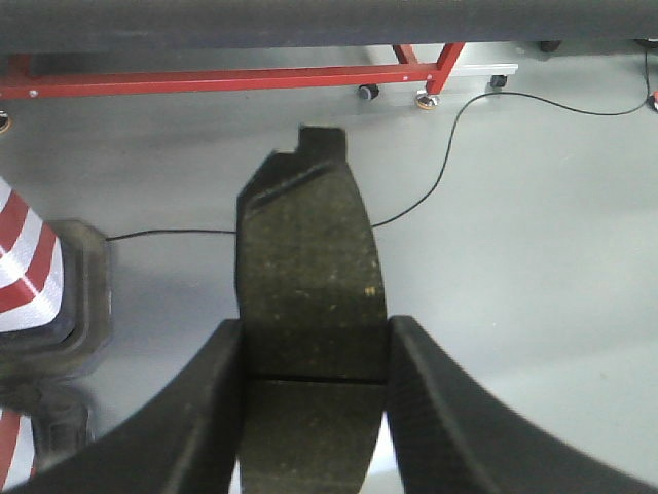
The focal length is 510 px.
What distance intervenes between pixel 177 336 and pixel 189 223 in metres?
0.29

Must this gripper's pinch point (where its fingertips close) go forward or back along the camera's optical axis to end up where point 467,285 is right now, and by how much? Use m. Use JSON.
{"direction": "forward", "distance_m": 0.922}

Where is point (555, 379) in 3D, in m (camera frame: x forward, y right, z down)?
(1.032, 0.482, 0.309)

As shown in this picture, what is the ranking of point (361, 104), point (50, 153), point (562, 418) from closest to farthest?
point (562, 418), point (50, 153), point (361, 104)

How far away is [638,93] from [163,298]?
157.6 cm

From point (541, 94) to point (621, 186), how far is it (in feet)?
1.06

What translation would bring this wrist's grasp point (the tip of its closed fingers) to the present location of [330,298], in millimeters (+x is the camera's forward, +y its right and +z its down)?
(-9, 3, -14)

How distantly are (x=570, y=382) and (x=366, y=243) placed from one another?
1083 millimetres

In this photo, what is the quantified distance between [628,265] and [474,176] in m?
0.43

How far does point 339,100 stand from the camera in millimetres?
1580

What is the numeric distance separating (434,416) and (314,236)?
36 millimetres

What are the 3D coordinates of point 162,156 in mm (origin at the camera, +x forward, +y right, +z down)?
(1389, -418, -187)

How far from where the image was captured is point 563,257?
1082mm

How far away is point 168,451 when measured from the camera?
0.242 feet

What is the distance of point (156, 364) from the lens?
111.0 centimetres

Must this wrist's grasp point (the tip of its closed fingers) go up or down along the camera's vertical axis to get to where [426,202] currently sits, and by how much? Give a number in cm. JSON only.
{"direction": "up", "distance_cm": 8.1}

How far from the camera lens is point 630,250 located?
1.22 meters

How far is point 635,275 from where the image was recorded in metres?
1.17

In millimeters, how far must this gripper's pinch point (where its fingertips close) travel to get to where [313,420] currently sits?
16

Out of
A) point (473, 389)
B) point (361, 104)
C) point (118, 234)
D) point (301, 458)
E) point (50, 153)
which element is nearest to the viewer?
point (473, 389)

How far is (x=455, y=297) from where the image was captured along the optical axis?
1.04 meters

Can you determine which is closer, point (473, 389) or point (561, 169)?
point (473, 389)

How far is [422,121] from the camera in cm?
124.3

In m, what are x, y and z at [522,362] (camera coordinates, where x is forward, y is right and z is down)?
(1.040, 0.419, 0.279)

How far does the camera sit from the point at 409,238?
1092 millimetres

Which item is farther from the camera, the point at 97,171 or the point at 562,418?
the point at 97,171

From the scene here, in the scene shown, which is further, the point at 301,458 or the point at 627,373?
the point at 627,373
